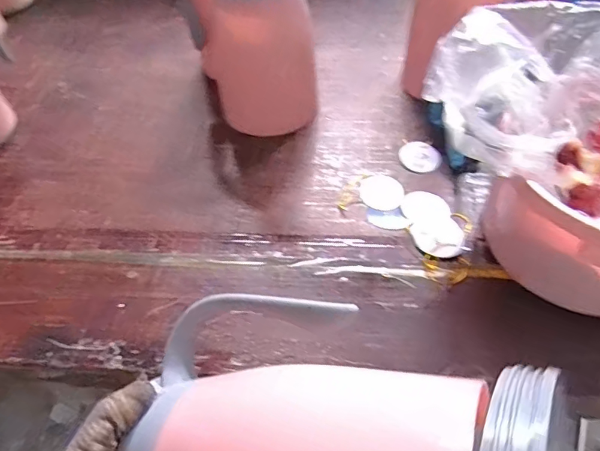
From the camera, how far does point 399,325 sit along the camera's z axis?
44.9 cm

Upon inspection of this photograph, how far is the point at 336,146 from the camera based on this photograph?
0.61 m

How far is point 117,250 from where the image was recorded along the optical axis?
52.4cm

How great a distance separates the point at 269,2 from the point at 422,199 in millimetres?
297

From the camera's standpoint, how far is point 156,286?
49.3 centimetres

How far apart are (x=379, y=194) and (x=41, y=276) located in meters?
0.41

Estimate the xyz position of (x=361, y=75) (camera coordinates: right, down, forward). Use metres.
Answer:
(0.098, -0.236, 0.716)

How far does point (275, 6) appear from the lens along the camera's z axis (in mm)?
542

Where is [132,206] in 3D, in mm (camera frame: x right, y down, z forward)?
(-211, -24, 569)

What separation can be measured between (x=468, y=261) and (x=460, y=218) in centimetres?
6.3

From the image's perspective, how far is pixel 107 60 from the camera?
0.78 metres

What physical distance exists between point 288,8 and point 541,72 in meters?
0.29

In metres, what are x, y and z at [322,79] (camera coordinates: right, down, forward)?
(0.035, -0.225, 0.698)

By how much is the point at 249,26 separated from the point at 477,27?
0.28 metres

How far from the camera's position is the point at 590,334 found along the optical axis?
1.382ft

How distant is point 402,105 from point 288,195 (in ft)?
0.78

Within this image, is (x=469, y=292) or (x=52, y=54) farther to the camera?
(x=52, y=54)

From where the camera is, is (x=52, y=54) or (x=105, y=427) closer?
(x=105, y=427)

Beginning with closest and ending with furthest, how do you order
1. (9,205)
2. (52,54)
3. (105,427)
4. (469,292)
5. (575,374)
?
(105,427) < (575,374) < (469,292) < (9,205) < (52,54)

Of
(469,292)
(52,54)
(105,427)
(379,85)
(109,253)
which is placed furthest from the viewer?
(52,54)

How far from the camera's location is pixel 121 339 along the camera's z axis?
45.3 cm

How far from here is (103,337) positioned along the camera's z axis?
0.45 m

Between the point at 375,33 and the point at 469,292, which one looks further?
the point at 375,33
